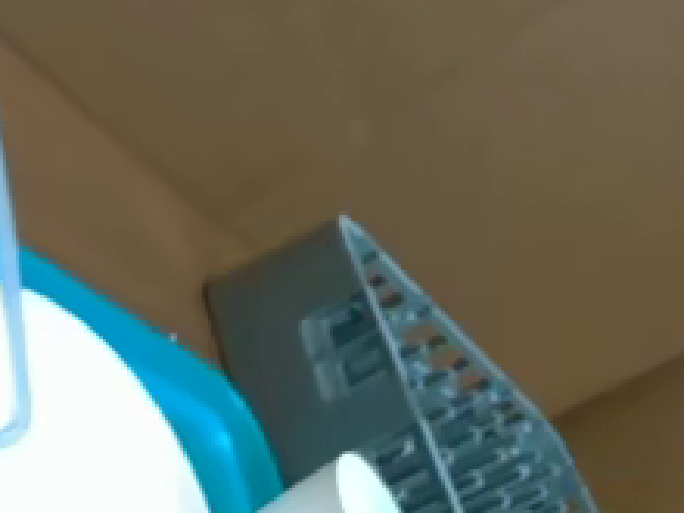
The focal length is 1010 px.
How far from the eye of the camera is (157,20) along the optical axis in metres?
0.615

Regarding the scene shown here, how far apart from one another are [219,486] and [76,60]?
27.7 centimetres

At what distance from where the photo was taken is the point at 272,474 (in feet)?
1.858

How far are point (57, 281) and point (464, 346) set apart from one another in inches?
17.82

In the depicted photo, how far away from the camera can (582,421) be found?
4.344ft

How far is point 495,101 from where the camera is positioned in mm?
782

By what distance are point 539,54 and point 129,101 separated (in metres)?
0.302

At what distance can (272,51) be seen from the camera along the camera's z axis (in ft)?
2.183

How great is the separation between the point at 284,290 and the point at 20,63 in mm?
216

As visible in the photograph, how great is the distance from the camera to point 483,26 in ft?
2.355

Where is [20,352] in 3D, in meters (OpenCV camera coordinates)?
(-0.081, 0.024, 0.245)

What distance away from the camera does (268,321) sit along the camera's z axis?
0.643m

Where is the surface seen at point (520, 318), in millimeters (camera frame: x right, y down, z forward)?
(175, 63, 1050)

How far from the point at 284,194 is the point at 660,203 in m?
0.384

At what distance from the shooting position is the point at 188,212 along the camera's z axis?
72.7 cm

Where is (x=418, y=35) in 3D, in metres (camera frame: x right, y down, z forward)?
(0.048, -0.149, 0.702)

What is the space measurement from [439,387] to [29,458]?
1.604ft

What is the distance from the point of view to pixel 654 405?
4.275 feet
